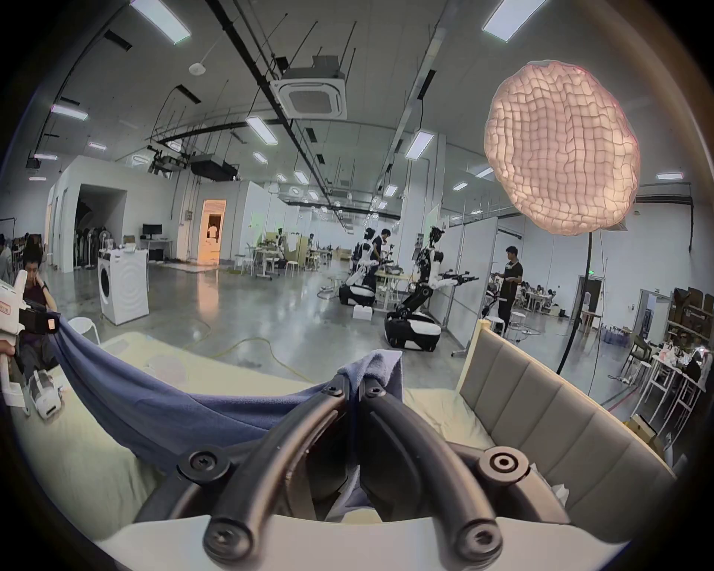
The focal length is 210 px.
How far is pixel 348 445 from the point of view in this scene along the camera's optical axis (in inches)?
3.22

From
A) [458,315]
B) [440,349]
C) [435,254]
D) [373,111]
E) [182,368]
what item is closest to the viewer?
[182,368]

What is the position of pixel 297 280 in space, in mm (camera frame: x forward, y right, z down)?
(5598, -1634, -154)

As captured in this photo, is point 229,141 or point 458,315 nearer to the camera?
point 458,315

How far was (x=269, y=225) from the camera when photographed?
6.652m

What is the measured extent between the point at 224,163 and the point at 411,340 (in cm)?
703.3

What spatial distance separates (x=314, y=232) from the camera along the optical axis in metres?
6.862

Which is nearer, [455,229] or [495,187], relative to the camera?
[455,229]

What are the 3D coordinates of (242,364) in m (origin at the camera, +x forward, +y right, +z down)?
(1.599, -1.012, 0.693)

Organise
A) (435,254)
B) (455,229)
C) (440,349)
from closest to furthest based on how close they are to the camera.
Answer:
(435,254)
(440,349)
(455,229)

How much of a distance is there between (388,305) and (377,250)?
3.592 feet

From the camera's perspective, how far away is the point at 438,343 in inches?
107.34

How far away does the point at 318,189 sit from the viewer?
700.4cm

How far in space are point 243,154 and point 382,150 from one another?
4.583m

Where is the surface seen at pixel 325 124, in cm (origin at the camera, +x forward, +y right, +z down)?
(489.6, -90.4, -464.1)

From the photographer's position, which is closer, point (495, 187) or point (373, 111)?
point (373, 111)

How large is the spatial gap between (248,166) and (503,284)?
8041 mm

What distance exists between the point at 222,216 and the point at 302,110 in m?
5.042

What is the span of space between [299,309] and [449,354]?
2.401 metres

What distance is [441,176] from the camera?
16.941ft

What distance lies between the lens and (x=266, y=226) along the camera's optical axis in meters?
6.734

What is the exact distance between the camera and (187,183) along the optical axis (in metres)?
4.927

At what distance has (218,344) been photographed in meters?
1.801
